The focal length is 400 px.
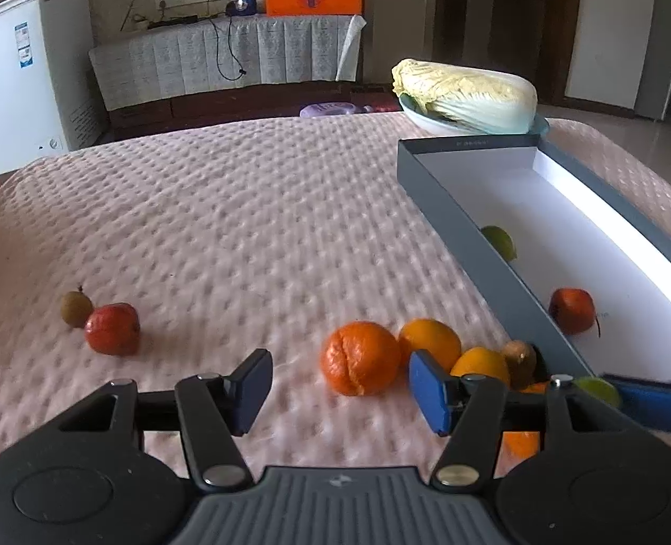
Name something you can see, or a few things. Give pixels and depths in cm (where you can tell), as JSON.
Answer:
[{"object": "plate", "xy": [433, 123], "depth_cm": 41.6}, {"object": "brown kiwi", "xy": [520, 357], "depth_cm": 18.8}, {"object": "red fruit", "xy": [113, 328], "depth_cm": 20.2}, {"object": "white freezer", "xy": [5, 93]}, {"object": "small brown fruit", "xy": [76, 308], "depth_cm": 22.2}, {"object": "box wall", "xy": [454, 220], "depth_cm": 27.2}]

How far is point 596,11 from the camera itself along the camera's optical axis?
1.71m

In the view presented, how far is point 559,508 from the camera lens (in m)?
0.05

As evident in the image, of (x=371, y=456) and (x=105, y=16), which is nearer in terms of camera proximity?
(x=371, y=456)

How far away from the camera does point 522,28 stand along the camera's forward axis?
7.929ft

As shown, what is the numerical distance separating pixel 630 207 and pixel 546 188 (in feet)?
0.35

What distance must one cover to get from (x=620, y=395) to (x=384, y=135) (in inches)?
16.03

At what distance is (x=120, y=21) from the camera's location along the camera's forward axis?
1.54 m

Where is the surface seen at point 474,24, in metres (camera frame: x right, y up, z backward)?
(1.198, 2.146, -2.783)

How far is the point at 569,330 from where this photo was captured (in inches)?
8.51

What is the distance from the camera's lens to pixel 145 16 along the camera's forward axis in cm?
156.1

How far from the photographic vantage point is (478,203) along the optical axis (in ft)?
1.10

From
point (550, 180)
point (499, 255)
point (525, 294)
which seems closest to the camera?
point (525, 294)

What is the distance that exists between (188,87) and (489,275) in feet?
5.58

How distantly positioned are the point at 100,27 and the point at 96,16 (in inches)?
3.05

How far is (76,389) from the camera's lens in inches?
7.61

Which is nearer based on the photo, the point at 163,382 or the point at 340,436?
the point at 340,436

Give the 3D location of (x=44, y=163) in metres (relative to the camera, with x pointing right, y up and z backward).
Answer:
(-0.423, 0.156, -0.443)
